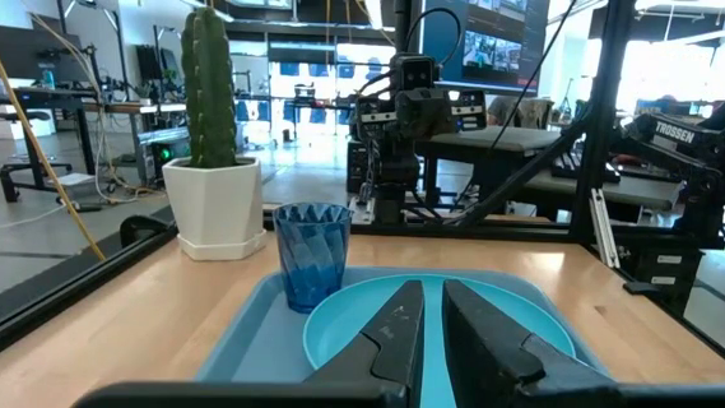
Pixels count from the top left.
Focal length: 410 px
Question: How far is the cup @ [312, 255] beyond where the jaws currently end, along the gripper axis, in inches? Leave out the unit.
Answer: 12.0

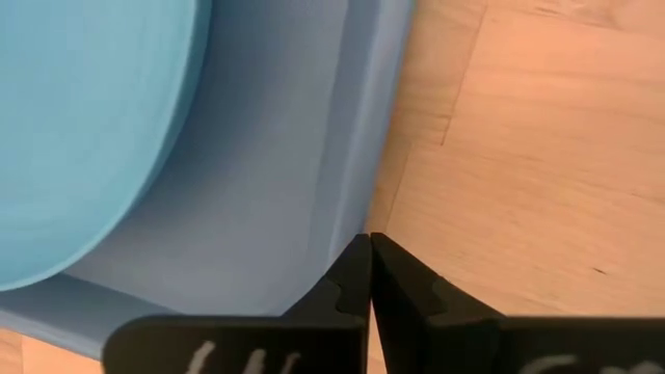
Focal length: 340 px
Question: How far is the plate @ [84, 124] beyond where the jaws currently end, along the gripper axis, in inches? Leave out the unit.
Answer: 1.5

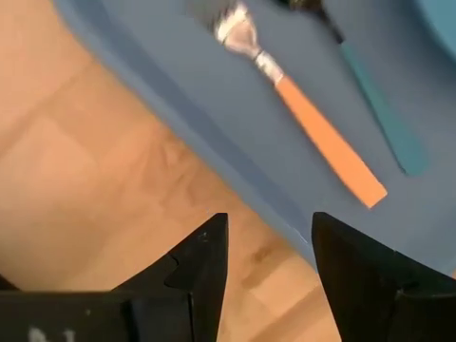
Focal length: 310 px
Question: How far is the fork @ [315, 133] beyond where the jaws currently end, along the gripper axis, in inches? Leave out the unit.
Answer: 4.3

